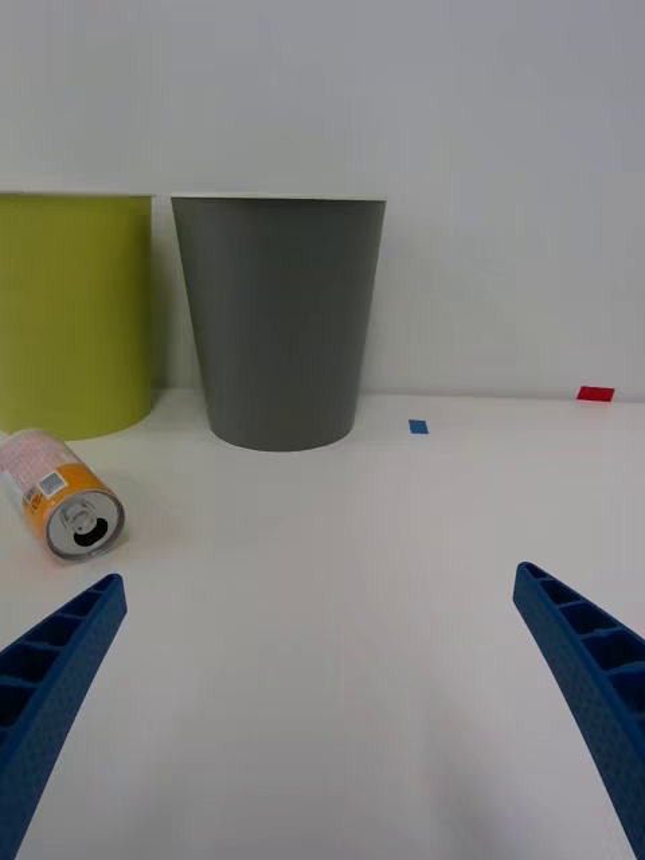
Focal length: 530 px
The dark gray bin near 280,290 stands 221 mm high.
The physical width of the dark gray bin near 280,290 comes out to 165 mm.
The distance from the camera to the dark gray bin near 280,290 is 438 mm.
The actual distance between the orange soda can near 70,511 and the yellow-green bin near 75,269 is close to 234 mm.
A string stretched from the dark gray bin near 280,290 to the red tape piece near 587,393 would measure 447 mm.
